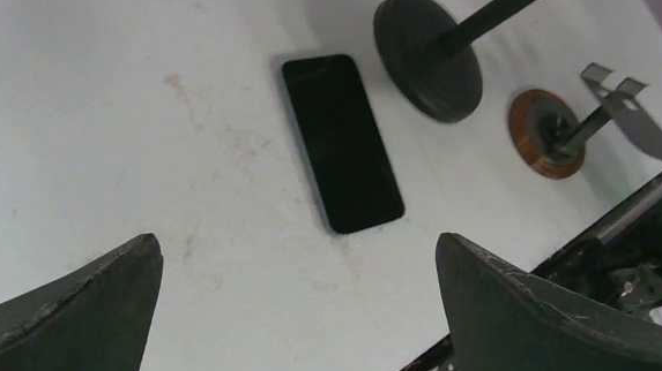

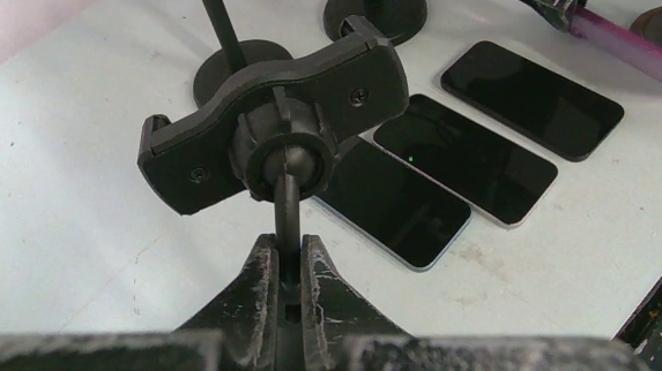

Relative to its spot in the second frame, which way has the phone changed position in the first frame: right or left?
left
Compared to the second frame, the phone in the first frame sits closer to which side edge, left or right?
left
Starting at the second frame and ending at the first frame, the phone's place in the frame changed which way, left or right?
left
